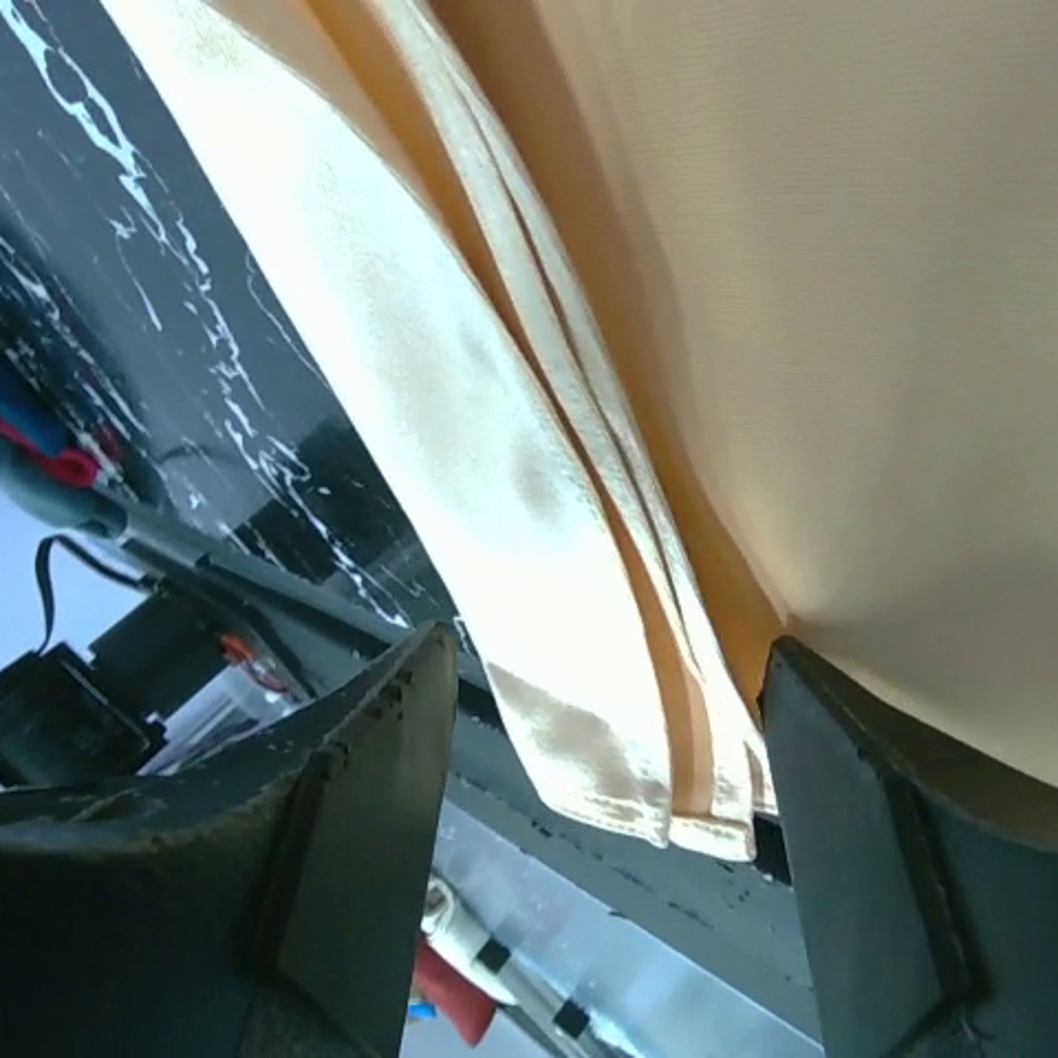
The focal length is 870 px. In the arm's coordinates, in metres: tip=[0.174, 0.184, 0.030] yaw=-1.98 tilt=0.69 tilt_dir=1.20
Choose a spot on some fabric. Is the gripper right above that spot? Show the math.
Fabric: pixel (937, 281)
Going straight down, the gripper lands at: (628, 620)
Error right in the picture ≈ 0.029 m
Error up in the picture ≈ 0.076 m
Picture right, in the arm's axes = (cos(yaw), sin(yaw)) = (cos(-1.98), sin(-1.98)) = (-0.398, -0.917)
Picture up, in the arm's axes = (-sin(yaw), cos(yaw)) = (0.917, -0.398)
Move = error right × picture right + error up × picture up = 0.029 × (-0.398, -0.917) + 0.076 × (0.917, -0.398) = (0.058, -0.057) m
Target = tip + move = (0.174, 0.184) + (0.058, -0.057) = (0.232, 0.127) m
Length of the move = √(0.058² + (-0.057)²) = 0.081 m
Lined up (within 0.02 m)? 0.081 ≥ 0.02, so no
